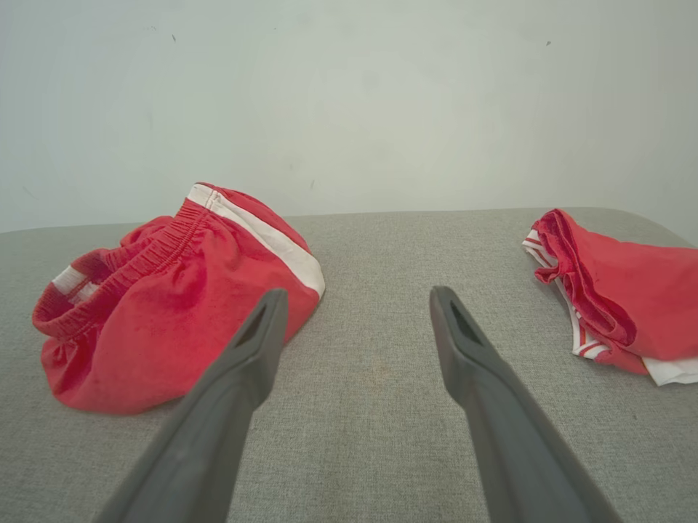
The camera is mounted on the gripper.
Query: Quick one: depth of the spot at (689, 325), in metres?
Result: approximately 0.207m
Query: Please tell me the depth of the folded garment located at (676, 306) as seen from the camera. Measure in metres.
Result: approximately 0.222m
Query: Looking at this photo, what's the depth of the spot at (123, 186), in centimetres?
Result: approximately 70.7cm
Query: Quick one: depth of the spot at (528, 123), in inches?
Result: approximately 22.3in
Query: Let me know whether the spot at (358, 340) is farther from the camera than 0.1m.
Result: yes
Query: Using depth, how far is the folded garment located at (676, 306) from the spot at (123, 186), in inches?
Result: approximately 32.7in
